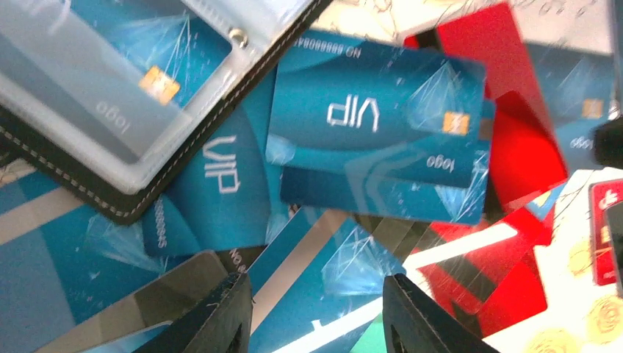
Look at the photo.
Camera distance of point (434, 201)?
Approximately 13.0 cm.
Quick one: depth of point (362, 153)?
Approximately 12.6 cm.
Camera distance of point (114, 96)?
Approximately 10.1 cm.
Depth check: which is nearer the camera, point (364, 229) or point (158, 103)?
Point (158, 103).
Which one is closer to the lens, the open black stitched card holder near (73, 95) or point (402, 329), in this image?
Point (402, 329).
Calculate the distance from the open black stitched card holder near (73, 95) to point (364, 229).
Approximately 11.1 cm.
What's the range from the camera to point (413, 183)?
Approximately 12.9 cm.
